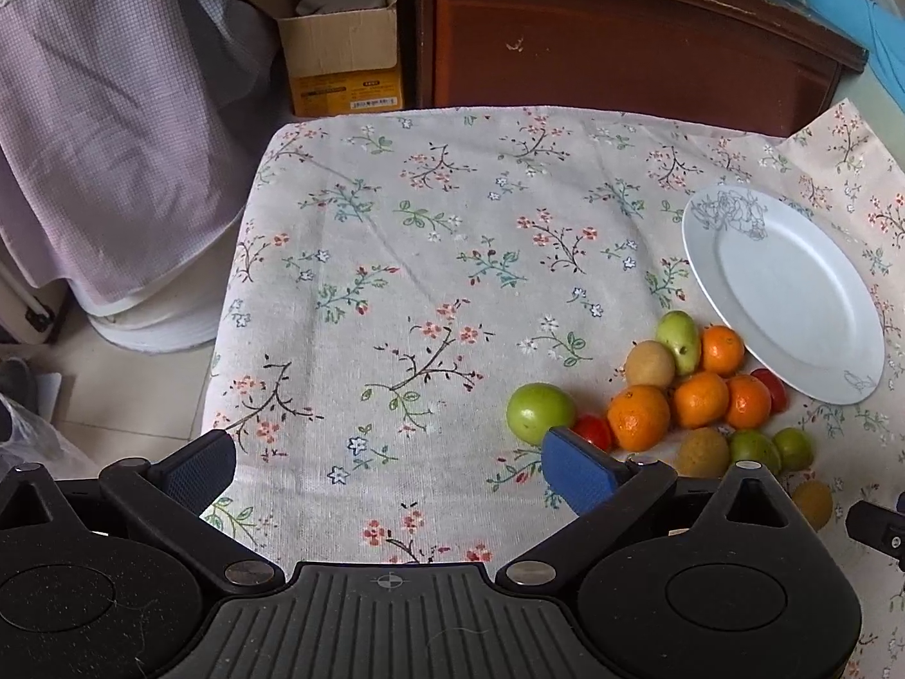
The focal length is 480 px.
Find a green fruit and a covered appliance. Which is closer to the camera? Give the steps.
Green fruit: at (538, 413), depth ≈ 19.8 cm
Covered appliance: at (89, 129), depth ≈ 37.9 cm
Compare the depths: 19.8 < 37.9
Closer to the camera: green fruit
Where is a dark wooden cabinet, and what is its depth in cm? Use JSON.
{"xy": [615, 40], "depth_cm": 31.4}
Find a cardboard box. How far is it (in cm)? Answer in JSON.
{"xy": [339, 40], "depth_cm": 43.6}
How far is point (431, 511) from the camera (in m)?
0.20
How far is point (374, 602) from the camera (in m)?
0.06
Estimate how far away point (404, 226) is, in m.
0.30
